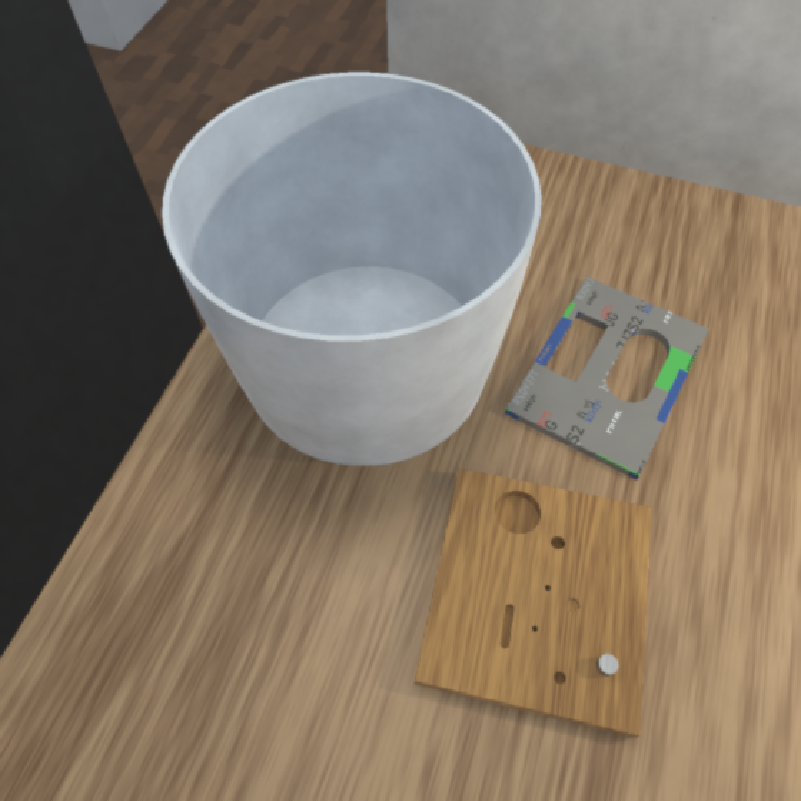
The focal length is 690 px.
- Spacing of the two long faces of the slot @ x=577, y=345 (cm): 3.0
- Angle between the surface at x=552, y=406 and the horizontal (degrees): 0
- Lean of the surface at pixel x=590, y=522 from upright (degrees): 90
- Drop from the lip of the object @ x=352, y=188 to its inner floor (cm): 19.4
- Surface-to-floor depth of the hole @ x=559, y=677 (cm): 0.7
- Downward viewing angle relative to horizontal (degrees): 59
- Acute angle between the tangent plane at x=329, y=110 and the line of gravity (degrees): 2
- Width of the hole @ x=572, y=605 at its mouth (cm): 1.0
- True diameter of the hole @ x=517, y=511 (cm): 3.6
